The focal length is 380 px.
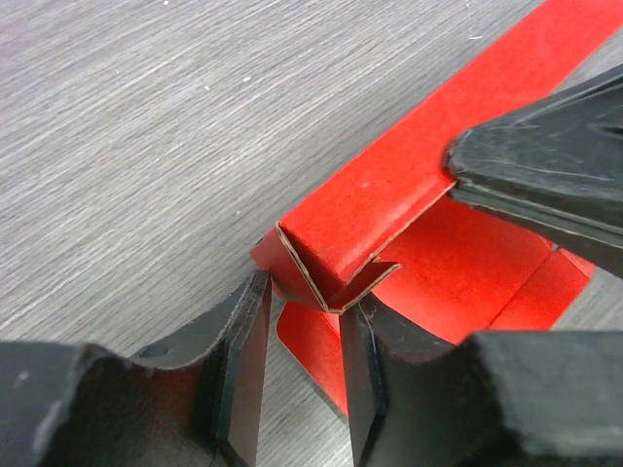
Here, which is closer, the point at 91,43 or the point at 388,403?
the point at 388,403

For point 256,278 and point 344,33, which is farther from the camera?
point 344,33

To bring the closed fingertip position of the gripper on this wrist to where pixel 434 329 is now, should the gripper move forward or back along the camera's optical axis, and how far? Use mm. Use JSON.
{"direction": "forward", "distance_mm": 23}

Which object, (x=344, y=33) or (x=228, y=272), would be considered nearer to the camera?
(x=228, y=272)

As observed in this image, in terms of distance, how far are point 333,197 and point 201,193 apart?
0.108 metres

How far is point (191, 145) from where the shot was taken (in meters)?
0.191

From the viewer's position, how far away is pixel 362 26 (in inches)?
8.73

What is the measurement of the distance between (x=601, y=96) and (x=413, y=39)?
152mm

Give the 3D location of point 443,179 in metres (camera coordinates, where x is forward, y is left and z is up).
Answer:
(0.097, -0.033, 0.014)

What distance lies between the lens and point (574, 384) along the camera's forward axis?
0.032 m

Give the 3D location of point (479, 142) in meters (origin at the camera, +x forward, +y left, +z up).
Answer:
(0.095, -0.042, 0.023)

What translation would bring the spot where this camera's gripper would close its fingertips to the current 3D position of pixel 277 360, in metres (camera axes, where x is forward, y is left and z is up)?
(0.022, 0.012, -0.038)

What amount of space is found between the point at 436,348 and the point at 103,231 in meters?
0.159

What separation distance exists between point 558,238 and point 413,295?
3.19 inches

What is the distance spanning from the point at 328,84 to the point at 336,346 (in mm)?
139

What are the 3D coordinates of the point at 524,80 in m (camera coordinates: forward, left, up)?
(0.109, -0.061, 0.045)

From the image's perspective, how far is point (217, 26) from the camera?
209 mm

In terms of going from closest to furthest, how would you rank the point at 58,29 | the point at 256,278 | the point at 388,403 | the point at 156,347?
1. the point at 388,403
2. the point at 156,347
3. the point at 256,278
4. the point at 58,29

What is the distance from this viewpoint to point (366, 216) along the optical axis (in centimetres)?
9.3

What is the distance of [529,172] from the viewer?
3.58 inches

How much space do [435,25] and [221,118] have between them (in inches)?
5.60

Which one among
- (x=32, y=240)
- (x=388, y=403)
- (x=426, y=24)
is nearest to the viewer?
(x=388, y=403)

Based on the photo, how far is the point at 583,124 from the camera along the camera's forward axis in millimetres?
94

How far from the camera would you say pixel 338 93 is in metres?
0.209

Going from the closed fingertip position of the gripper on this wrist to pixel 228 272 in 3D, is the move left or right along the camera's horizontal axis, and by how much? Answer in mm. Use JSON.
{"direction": "left", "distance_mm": 36}

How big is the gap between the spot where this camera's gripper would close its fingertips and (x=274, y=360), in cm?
4.6

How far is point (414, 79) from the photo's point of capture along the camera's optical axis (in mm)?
218
